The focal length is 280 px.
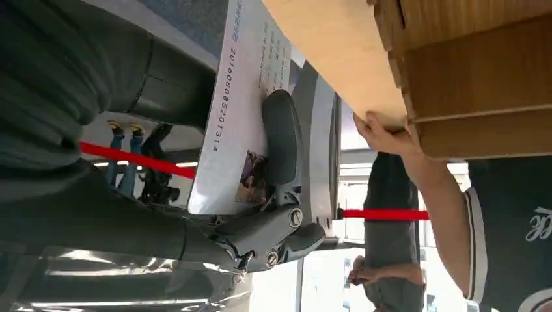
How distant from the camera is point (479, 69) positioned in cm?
17.2

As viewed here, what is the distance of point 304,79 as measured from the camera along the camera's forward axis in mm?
1424

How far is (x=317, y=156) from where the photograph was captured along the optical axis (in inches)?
52.59

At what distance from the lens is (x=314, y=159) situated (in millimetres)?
1303

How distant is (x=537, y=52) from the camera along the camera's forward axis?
15.7 cm

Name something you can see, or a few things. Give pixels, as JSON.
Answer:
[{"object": "white printed card", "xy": [244, 110]}]

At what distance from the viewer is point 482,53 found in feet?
0.566

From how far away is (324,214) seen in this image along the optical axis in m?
1.290
